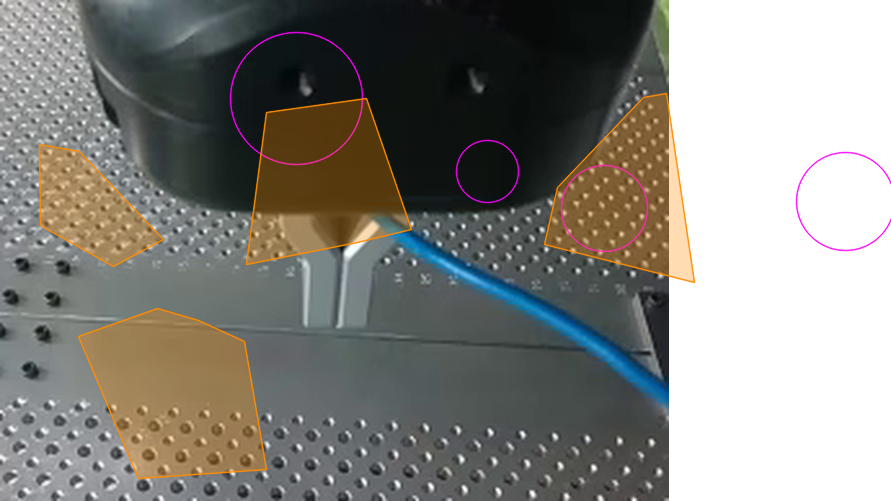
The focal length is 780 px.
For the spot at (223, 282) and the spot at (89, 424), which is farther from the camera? spot at (223, 282)
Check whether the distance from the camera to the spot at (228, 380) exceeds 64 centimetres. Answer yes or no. no
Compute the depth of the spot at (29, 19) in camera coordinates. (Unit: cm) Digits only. 77.3
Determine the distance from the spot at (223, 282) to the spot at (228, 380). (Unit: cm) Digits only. 8.4
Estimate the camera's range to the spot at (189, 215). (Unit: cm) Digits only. 60.8
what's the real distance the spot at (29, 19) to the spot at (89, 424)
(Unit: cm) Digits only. 47.2
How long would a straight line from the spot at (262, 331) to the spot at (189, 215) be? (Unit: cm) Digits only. 12.5
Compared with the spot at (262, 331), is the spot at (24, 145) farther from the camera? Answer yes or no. yes
